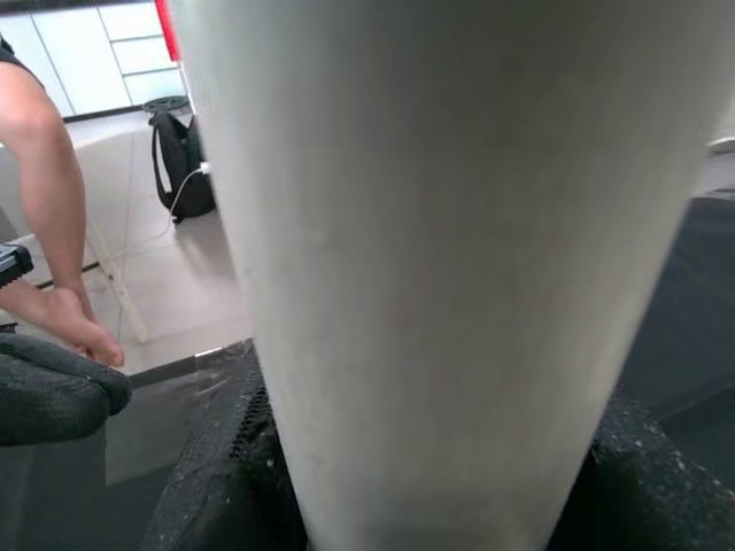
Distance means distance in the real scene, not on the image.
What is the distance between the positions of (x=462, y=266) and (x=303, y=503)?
0.04 metres

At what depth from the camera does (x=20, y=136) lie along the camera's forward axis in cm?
90.2

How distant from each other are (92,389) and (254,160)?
0.527 ft

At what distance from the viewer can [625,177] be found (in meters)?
0.04

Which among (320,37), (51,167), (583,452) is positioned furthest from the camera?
(51,167)

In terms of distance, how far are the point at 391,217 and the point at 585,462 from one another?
0.140 ft

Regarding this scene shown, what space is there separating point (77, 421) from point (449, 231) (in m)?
0.17

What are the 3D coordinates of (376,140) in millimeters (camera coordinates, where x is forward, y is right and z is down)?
(42, 1, -13)

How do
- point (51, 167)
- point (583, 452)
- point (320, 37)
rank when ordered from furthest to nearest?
1. point (51, 167)
2. point (583, 452)
3. point (320, 37)

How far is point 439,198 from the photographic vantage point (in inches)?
1.73

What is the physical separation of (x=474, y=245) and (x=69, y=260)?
3.896ft

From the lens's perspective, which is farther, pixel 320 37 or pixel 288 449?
pixel 288 449

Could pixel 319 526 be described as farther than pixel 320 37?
Yes

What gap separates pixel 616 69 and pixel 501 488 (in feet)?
0.15

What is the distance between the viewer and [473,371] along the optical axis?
0.170 ft

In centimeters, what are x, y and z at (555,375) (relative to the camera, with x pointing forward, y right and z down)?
(5.3, 2.2, 1.1)

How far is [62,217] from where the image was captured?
980mm

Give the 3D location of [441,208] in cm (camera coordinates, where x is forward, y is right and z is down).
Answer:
(4.4, 0.7, -0.7)

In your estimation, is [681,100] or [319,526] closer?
[681,100]

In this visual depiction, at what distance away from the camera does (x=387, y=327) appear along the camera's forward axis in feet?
0.17

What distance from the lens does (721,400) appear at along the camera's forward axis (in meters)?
0.25

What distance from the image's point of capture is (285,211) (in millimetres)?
47

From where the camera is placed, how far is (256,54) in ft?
0.13
